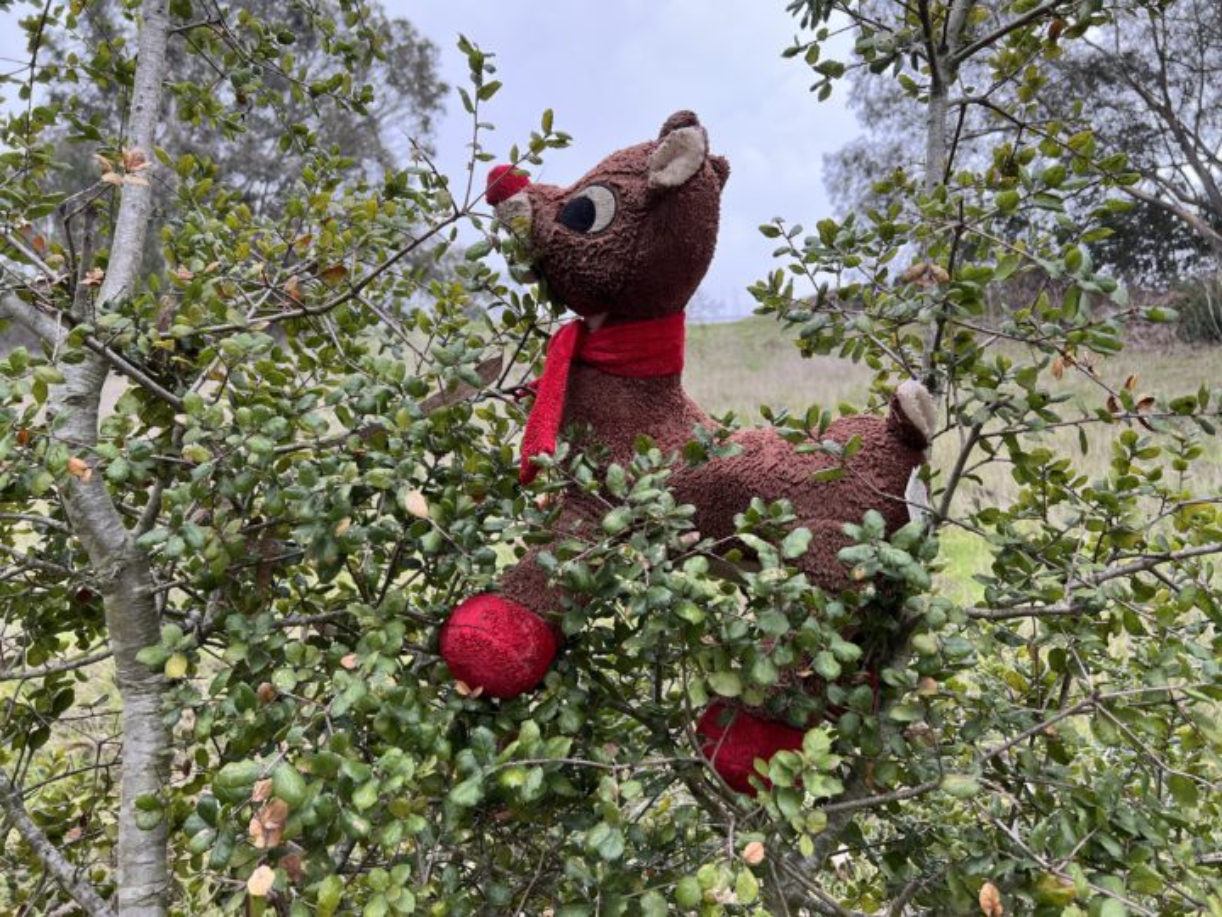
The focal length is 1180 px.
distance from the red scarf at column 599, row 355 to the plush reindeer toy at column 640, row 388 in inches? around 1.2 inches
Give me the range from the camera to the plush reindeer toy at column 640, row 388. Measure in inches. around 26.8 inches
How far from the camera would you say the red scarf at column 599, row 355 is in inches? around 26.9 inches
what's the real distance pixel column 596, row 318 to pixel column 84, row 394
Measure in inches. around 11.5 inches
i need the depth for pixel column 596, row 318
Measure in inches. around 27.2 inches
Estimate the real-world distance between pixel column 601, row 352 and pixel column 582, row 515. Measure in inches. around 3.9 inches
